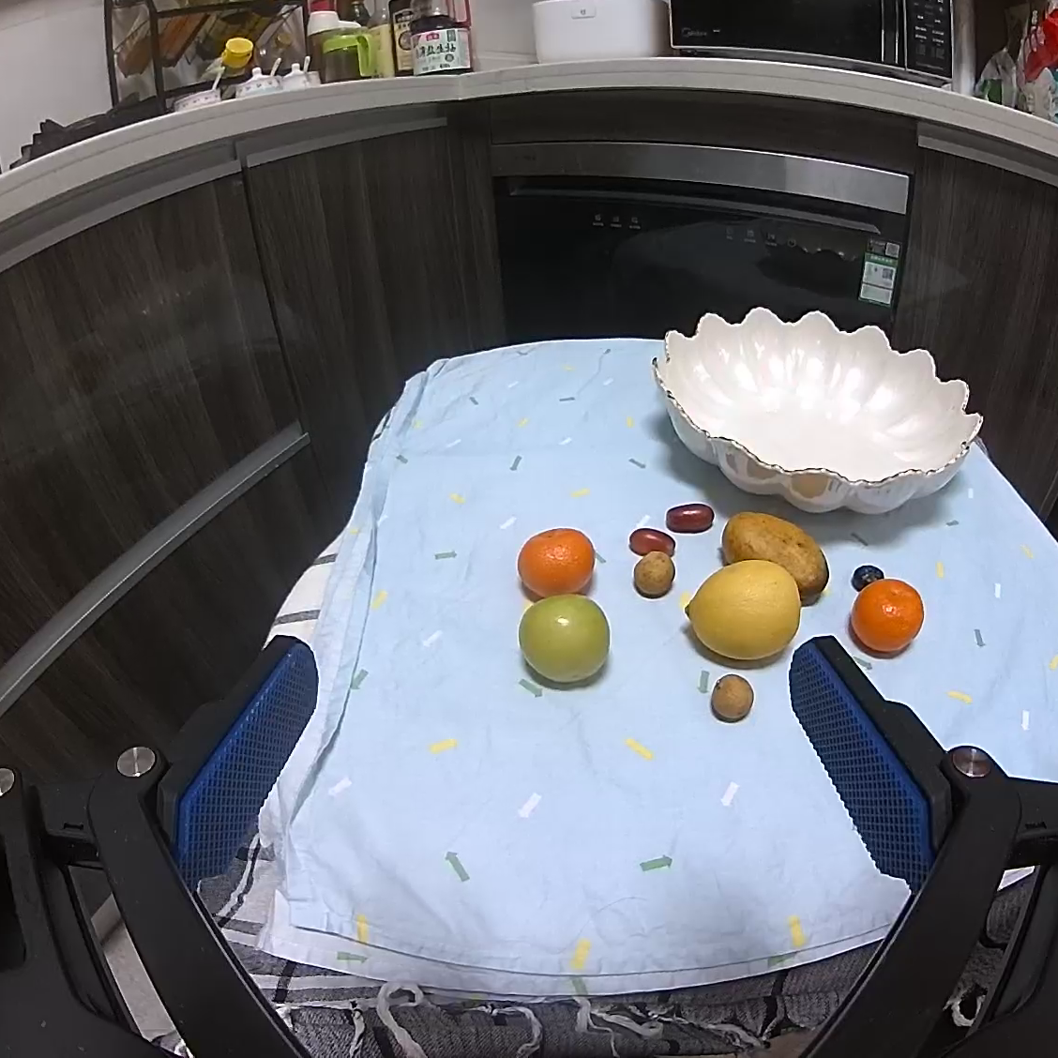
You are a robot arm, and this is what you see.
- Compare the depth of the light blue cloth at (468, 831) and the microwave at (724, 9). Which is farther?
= microwave
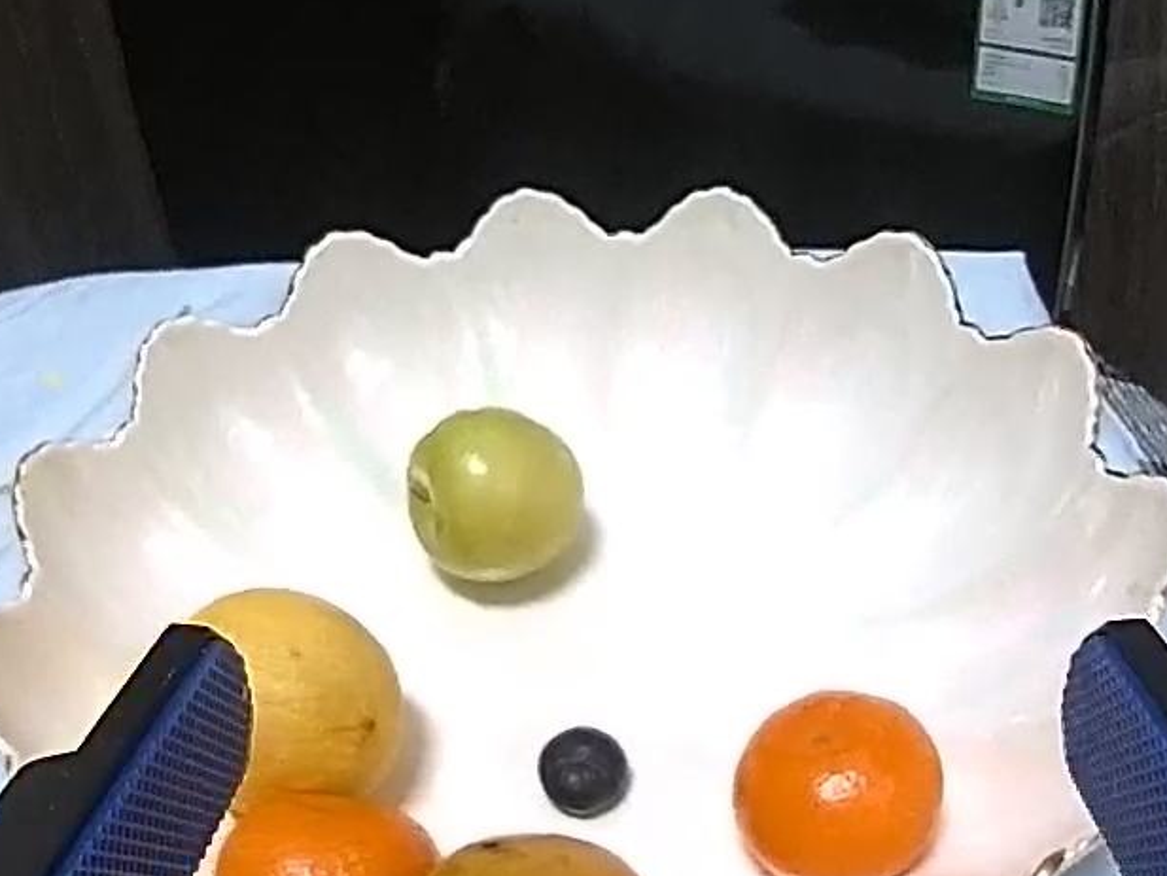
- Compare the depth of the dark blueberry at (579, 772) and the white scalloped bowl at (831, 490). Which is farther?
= white scalloped bowl
